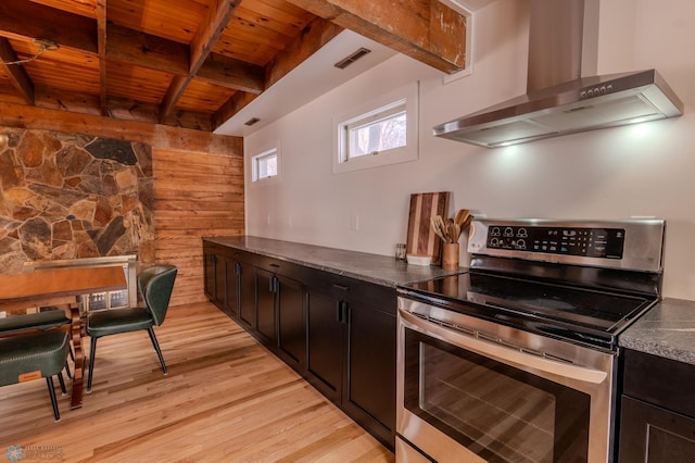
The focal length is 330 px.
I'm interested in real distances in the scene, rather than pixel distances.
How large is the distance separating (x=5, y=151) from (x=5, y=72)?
940mm

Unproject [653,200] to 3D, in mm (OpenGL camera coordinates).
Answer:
(1233, 125, -1333)

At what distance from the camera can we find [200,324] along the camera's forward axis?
12.3 ft

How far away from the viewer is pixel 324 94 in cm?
313

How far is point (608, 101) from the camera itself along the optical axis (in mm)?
1129

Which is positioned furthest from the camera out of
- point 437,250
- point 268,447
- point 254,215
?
point 254,215

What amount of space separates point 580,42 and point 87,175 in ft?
15.2

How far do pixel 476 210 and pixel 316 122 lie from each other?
197 centimetres

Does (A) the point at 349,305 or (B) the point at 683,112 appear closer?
(B) the point at 683,112

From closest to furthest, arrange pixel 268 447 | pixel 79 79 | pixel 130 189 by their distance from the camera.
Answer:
pixel 268 447 < pixel 79 79 < pixel 130 189

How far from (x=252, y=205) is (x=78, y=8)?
112 inches

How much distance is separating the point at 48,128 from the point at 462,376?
15.6 feet

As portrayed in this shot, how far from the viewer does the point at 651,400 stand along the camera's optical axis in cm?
87

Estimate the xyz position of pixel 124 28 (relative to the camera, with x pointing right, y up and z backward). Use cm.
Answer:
(-169, 153, -250)

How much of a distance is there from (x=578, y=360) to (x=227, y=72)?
3151 mm

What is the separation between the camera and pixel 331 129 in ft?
10.1

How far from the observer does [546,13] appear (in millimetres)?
1467

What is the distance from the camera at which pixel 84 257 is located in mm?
3785

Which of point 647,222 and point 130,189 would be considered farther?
point 130,189

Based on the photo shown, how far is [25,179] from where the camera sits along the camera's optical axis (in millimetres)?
3496

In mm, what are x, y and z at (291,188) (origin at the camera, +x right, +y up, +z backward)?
(-642, 493, -3797)

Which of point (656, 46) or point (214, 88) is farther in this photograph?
point (214, 88)

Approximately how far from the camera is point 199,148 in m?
4.59
